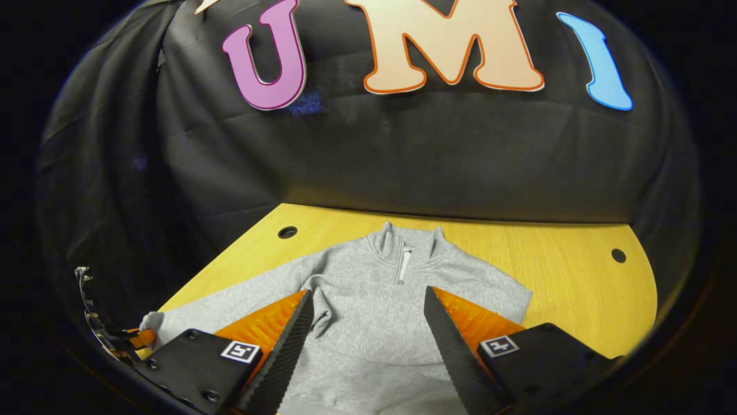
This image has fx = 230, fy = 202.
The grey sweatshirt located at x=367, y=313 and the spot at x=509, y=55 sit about 59.8 centimeters from each other.
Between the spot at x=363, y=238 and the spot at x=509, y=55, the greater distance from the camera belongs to the spot at x=363, y=238.
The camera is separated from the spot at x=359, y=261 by 44.1 centimeters.
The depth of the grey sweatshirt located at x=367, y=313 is 32.9 centimeters.
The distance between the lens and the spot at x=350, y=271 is 42.1 centimeters.
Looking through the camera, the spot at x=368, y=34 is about 31.6 centimeters away.
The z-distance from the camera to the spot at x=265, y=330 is 8.9 centimeters.
